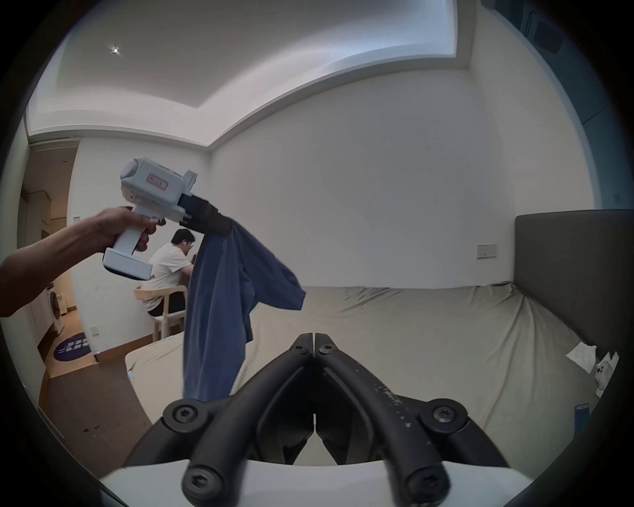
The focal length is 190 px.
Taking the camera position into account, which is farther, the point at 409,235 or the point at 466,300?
the point at 409,235

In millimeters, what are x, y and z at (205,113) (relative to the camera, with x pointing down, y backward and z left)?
(-1716, -1582, 1354)

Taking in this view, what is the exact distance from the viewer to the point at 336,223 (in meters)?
1.499

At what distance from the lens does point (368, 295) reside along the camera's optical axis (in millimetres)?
1269

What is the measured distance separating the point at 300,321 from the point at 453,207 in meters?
1.266

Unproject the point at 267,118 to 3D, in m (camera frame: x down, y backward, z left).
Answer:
(-1.489, -1.673, 0.543)

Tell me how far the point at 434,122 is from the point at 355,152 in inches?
27.58

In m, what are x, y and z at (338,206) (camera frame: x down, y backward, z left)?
(-0.386, -1.472, -0.170)

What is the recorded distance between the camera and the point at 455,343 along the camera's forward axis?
1.819 feet

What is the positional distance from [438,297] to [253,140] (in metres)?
2.301

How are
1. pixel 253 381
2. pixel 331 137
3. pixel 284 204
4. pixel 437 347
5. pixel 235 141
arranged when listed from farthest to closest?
pixel 235 141 → pixel 284 204 → pixel 331 137 → pixel 437 347 → pixel 253 381

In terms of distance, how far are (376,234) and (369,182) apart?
402 millimetres

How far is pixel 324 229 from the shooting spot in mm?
1553

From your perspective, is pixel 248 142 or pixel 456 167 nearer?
pixel 456 167

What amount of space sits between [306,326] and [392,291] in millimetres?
707

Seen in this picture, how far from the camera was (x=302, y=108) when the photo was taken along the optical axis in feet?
4.852

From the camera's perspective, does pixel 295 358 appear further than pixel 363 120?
No

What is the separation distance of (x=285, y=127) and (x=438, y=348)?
2.083 meters

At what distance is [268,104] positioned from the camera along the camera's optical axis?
1.480 metres

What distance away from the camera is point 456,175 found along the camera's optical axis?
40.30 inches

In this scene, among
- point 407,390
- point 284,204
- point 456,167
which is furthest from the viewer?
point 284,204

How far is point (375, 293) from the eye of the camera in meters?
1.297

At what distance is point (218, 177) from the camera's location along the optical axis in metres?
2.128
